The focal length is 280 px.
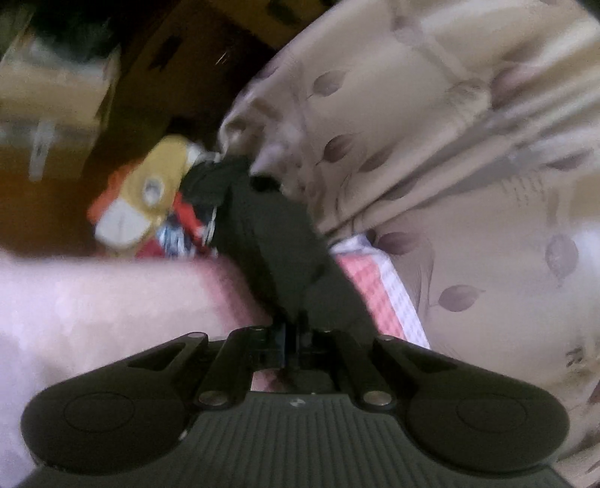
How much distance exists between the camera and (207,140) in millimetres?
587

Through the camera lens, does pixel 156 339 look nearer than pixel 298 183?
Yes

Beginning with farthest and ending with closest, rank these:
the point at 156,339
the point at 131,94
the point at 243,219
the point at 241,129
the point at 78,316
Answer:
the point at 241,129
the point at 131,94
the point at 243,219
the point at 156,339
the point at 78,316

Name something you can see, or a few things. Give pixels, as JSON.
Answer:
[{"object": "black jacket", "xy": [270, 233]}]

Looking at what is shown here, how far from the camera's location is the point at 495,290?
412 mm

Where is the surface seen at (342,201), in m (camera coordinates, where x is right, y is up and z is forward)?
(0.079, 0.086, 0.471)

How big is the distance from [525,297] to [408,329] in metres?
0.243

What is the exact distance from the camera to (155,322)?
118mm

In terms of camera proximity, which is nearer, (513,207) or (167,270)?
(167,270)

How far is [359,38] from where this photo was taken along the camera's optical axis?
449 millimetres

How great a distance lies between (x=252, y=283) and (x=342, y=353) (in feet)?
0.339

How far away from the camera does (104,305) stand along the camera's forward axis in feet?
0.332

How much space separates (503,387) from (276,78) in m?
0.602

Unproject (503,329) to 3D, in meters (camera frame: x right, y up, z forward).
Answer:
(0.387, -0.145, 0.403)

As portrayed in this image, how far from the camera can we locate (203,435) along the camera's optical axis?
46 millimetres

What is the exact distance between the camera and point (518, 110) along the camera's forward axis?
29.7 centimetres

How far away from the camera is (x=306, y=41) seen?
17.00 inches

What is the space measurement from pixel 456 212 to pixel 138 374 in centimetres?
45.8
